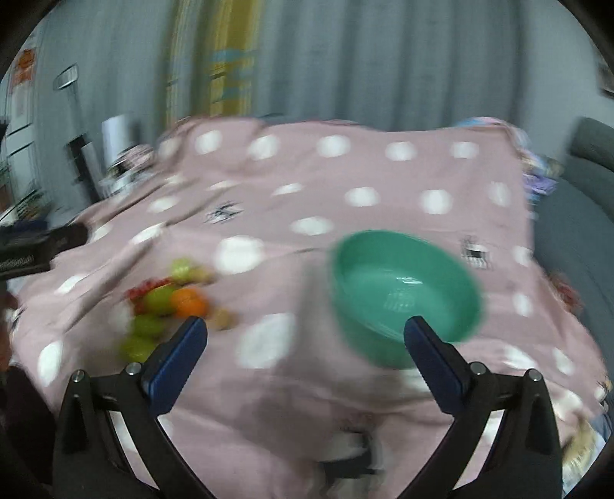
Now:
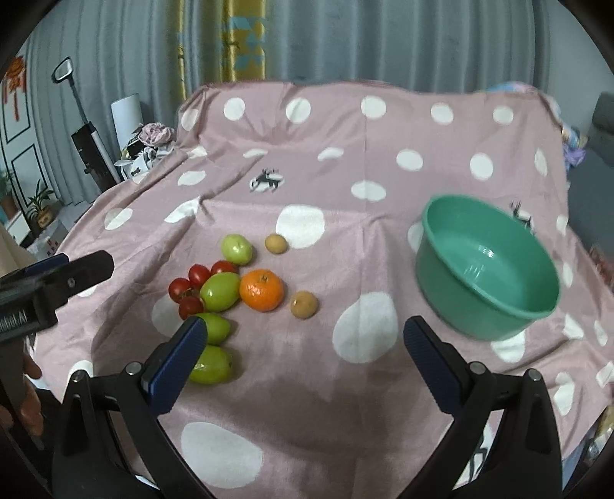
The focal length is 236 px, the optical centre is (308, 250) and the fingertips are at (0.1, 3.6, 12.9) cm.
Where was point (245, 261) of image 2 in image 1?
[187, 280]
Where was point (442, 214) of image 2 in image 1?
[364, 249]
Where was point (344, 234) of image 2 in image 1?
[273, 263]
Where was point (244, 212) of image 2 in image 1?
[195, 240]
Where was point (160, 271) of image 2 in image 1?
[121, 282]
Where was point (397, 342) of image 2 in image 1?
[291, 354]
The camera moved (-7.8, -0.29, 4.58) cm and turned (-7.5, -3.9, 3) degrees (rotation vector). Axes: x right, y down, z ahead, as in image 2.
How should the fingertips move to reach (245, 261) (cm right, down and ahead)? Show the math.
Same point in image 1: (187, 280)
Lens distortion: too large to triangulate
Depth: about 27.4 cm
Right of the camera: about -7.5 cm
Down from the camera: about 1.4 cm
From the fingertips = (right, down, depth) - fingertips = (-7.5, 1.4, 27.4) - (0.1, 3.6, 12.9) = (-7.6, -2.2, 14.5) cm
Between the fingers? no
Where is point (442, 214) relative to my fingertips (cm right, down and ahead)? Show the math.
Same point in image 1: (364, 249)
Lens distortion: too large to triangulate
Depth: about 28.2 cm
Right of the camera: about 18.3 cm
Down from the camera: about -4.8 cm
From the fingertips = (right, down, depth) - fingertips = (18.3, -4.8, 28.2) - (0.1, 3.6, 12.9) = (18.2, -8.4, 15.3) cm
Between the fingers? no
